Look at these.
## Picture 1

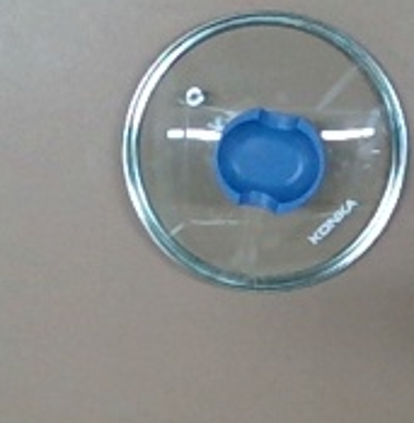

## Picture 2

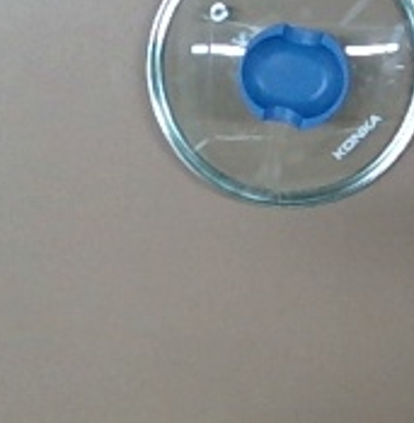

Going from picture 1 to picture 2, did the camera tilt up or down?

down

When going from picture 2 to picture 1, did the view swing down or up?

up

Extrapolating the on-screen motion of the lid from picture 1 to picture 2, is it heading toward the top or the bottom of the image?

the top

